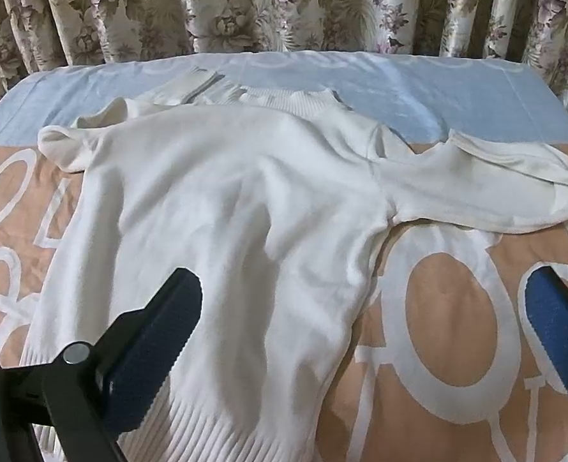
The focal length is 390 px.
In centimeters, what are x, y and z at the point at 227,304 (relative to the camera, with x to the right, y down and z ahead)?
(-4.7, 6.0, 31.8)

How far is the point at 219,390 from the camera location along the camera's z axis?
0.936ft

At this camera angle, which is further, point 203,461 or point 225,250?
point 225,250

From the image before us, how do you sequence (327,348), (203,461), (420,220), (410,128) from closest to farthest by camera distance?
(203,461)
(327,348)
(420,220)
(410,128)

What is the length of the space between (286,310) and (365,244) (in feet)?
0.32

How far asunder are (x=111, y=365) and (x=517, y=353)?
12.55 inches

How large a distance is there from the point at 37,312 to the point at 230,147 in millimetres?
293

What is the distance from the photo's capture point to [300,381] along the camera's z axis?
287 mm

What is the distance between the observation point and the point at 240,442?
0.855 ft

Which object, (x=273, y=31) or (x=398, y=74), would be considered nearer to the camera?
(x=398, y=74)

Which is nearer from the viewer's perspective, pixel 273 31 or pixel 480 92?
pixel 480 92

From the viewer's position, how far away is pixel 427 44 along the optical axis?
727mm

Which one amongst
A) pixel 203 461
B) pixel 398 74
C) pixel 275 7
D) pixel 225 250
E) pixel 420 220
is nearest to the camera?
pixel 203 461

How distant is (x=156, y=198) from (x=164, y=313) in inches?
14.09

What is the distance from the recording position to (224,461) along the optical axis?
0.826 ft

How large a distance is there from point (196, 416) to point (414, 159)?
1.105 feet

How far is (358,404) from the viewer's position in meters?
0.28

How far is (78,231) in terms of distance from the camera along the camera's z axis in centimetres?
39.5

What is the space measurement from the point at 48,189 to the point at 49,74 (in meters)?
0.36

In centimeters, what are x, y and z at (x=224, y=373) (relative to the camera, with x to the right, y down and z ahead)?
(-4.9, 11.2, 29.5)

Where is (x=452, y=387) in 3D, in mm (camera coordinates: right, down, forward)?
(126, 130, 277)

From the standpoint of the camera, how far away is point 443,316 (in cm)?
31.8

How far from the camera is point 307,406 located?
0.28 meters
